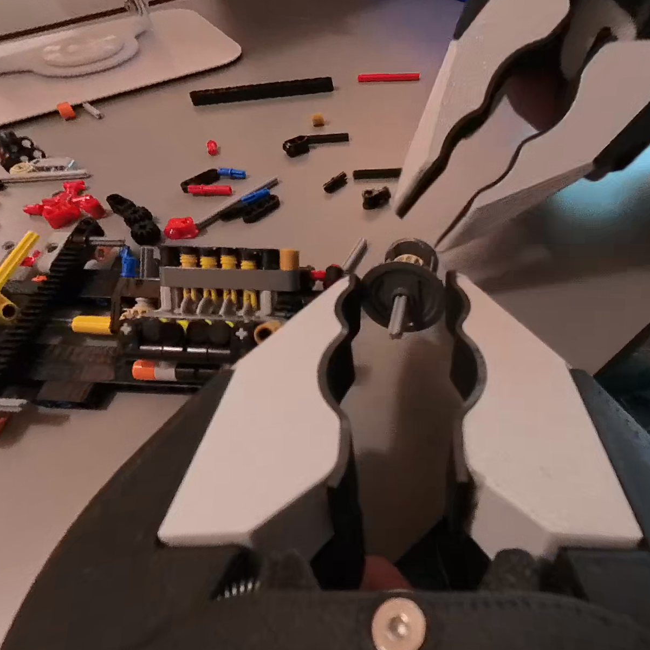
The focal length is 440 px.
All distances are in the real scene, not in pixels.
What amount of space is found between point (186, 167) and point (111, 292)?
0.117 meters

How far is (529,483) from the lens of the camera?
0.211ft

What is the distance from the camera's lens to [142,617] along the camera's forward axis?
59 millimetres

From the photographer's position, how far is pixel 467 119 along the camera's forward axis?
15.5cm

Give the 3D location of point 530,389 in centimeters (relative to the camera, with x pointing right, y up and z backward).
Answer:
(4.2, -1.3, -8.1)

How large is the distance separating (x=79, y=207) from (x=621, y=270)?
11.23 inches

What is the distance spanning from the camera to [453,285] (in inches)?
4.71

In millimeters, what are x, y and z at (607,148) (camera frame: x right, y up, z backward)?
(98, 62, -135)

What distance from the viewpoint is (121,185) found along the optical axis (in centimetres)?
28.5

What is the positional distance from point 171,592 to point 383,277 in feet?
0.325

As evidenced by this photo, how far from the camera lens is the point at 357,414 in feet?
0.533

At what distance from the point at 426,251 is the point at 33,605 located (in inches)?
4.94

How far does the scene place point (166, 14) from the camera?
0.471m

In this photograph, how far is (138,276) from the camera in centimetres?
20.4

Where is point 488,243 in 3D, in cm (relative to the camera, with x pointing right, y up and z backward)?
(8.4, 4.2, -20.7)

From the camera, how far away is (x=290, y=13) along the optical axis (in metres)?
0.452
